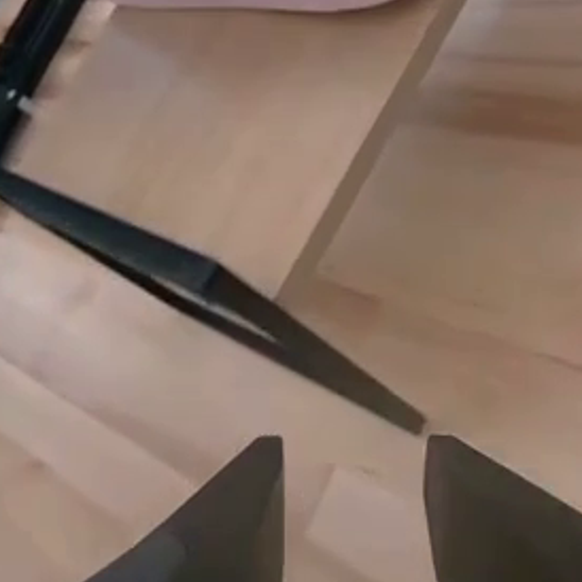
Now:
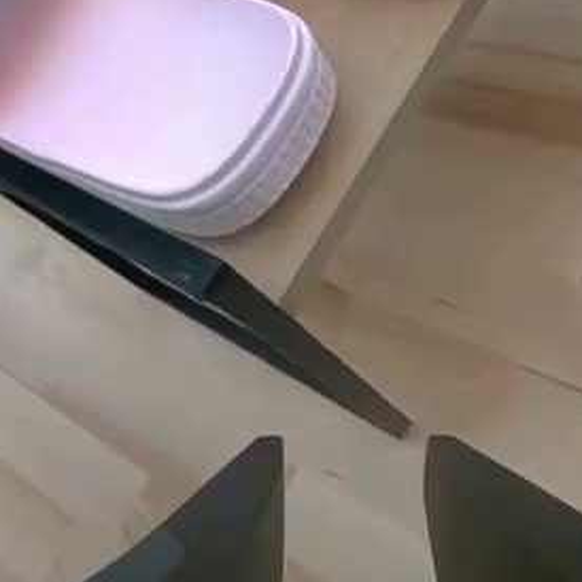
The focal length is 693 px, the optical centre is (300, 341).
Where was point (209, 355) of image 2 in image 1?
[247, 368]
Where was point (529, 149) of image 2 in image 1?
[540, 151]
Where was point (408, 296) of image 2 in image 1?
[432, 298]
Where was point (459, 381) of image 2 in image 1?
[484, 375]
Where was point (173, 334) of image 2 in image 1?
[213, 351]
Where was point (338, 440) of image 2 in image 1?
[371, 439]
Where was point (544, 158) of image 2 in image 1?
[555, 158]
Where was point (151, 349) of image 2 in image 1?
[194, 366]
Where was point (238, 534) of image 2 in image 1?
on the gripper
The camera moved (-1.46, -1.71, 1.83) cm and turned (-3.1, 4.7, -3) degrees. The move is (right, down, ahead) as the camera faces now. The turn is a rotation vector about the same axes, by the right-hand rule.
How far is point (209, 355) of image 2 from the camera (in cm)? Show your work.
Same point in image 1: (247, 368)
Lens distortion: small
Corrected for the turn = (247, 368) rotated by (3.1, -4.7, 3) degrees = (189, 326)
Disparity in y = 326 - 355 = -29 px
Pixels from centre = 326 - 341 = -15 px
Depth = (focal length · move down - pixels from centre · move ahead) / disparity = (693 · (-1.71) - (-15) · 1.83) / (-29) = (-1185.03 - (-27.45)) / (-29) = -1157.58 / (-29) = 39.9 cm
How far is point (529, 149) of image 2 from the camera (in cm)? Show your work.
Same point in image 1: (540, 151)
Lens distortion: small
Corrected for the turn = (540, 151) rotated by (3.1, -4.7, 3) degrees = (492, 127)
Disparity in x = 492 - 529 = -37 px
Pixels from centre = 492 - 300 = 192 px
Depth = (focal length · move right - pixels from centre · move ahead) / disparity = (693 · (-1.46) - 192 · 1.83) / (-37) = (-1011.78 - 351.36) / (-37) = -1363.14 / (-37) = 36.8 cm
